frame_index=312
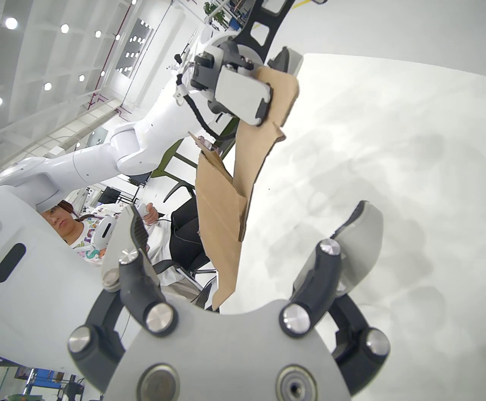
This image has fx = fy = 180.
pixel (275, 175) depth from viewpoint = 17.6in
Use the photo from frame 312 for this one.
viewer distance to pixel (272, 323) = 2.2in
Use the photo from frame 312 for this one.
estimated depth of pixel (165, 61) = 202.1in
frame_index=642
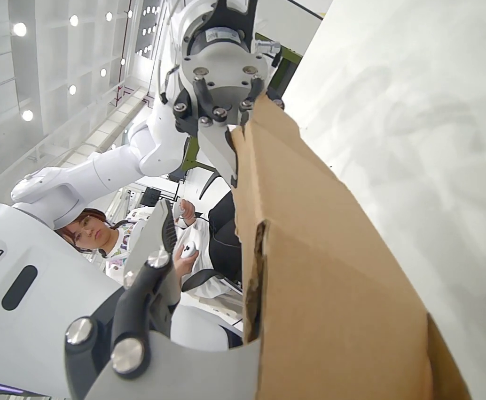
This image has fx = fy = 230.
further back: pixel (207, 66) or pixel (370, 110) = pixel (370, 110)
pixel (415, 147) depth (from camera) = 9.2in
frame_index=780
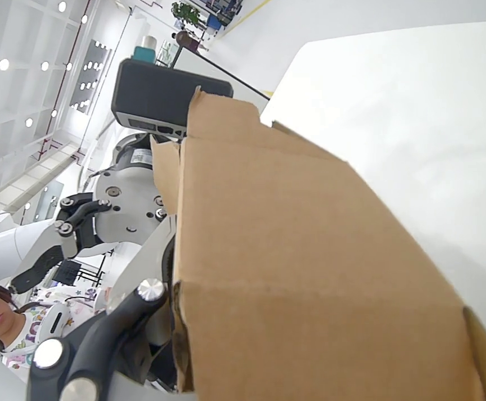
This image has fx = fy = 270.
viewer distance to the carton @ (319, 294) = 2.7in
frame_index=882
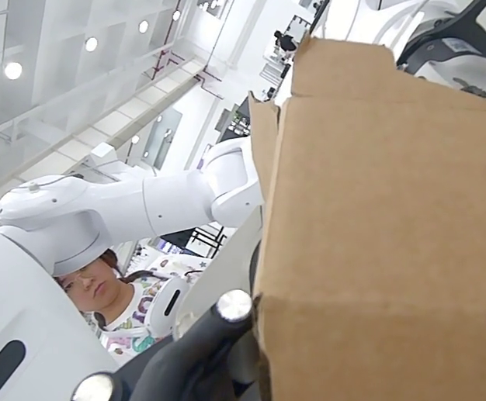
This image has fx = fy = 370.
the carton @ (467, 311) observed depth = 2.3in
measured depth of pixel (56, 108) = 224.7in
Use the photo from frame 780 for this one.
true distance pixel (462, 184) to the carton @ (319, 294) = 9.4in
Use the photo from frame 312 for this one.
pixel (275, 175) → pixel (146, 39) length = 270.4in
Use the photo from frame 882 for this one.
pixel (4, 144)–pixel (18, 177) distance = 20.3in
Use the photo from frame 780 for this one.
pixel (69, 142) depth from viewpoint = 224.9in
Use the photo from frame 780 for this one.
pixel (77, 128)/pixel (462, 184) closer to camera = pixel (462, 184)
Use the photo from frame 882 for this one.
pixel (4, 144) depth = 203.6in
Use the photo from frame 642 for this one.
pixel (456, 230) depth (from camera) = 7.2in
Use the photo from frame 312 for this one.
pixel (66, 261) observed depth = 13.6in
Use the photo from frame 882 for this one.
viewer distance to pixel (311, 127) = 4.1in
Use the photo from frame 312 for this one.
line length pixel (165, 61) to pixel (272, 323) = 263.2in
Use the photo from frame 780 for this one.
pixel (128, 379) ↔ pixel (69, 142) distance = 278.8in
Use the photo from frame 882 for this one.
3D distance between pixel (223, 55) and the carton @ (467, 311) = 259.1in
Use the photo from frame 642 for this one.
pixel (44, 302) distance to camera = 12.2in
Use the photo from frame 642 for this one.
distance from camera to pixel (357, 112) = 12.7in
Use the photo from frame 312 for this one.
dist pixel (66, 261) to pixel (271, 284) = 16.4in
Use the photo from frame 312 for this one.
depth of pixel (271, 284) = 13.1in
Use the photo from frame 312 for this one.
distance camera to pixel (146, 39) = 196.7in
